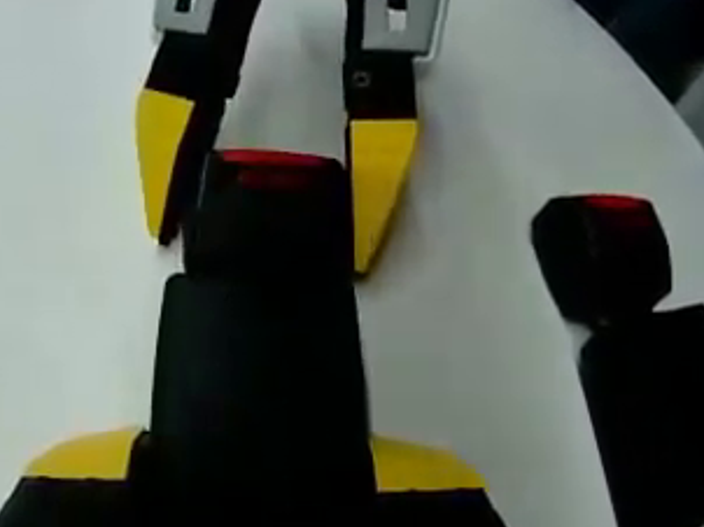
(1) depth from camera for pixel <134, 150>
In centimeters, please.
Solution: about 18.2 cm
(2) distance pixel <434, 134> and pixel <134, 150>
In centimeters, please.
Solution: about 13.2 cm
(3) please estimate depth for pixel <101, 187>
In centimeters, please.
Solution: about 16.9 cm
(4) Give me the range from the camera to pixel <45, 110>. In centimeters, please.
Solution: about 18.8 cm
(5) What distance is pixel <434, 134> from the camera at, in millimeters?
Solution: about 219 mm
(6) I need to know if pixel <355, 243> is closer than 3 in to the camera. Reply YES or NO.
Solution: NO
